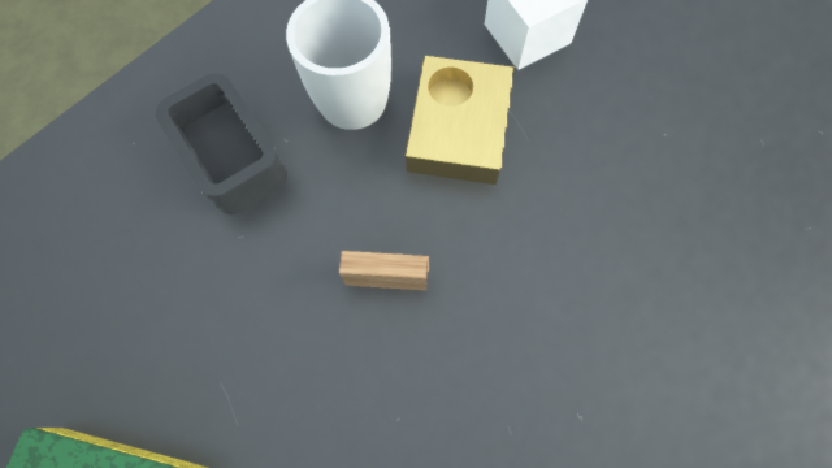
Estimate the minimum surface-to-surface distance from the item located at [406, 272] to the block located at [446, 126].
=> 6.7 centimetres.
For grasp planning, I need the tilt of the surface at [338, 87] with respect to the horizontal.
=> 89°.
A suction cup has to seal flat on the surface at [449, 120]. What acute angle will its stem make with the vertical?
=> 0°.
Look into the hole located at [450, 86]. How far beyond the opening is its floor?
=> 1.4 centimetres.
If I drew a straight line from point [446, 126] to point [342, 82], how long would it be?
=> 7.6 centimetres.
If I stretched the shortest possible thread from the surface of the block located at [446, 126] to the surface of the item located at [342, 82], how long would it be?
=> 2.0 centimetres.
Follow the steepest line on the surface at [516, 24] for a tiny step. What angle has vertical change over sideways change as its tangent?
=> 89°.
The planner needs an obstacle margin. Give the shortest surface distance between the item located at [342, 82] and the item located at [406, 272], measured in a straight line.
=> 9.4 centimetres.
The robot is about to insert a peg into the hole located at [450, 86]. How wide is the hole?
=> 3.1 centimetres.
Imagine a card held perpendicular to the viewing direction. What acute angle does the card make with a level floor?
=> 19°.
